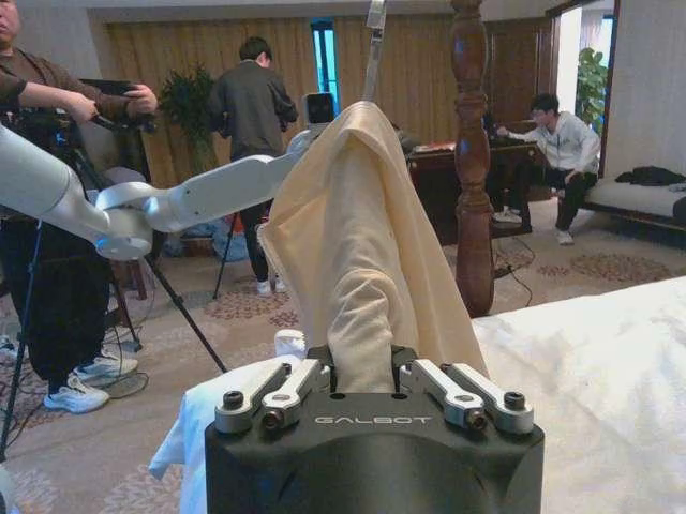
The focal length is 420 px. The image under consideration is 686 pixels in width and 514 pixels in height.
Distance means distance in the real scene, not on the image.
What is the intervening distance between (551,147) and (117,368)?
11.843 ft

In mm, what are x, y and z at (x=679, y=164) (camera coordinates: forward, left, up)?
(3455, -2836, 797)

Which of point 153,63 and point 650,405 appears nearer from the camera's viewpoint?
point 650,405

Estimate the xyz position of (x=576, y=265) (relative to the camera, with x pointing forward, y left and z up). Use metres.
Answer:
(2.914, -1.664, -0.036)

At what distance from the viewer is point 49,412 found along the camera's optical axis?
5.886 ft

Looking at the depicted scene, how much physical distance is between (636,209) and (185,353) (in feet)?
10.726

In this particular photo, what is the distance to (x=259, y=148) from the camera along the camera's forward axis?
2688 mm

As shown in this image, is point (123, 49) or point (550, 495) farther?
point (123, 49)

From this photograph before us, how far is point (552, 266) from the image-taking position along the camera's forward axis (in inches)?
116.50

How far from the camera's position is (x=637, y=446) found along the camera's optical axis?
0.544 m

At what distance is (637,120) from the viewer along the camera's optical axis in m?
3.759

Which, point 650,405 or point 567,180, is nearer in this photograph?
point 650,405

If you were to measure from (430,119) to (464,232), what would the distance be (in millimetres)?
4621

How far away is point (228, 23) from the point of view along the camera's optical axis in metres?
4.379

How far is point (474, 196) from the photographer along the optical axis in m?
1.027

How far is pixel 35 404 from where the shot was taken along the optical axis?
6.101 feet

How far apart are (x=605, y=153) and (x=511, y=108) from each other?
1.118 m

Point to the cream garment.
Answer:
(359,246)
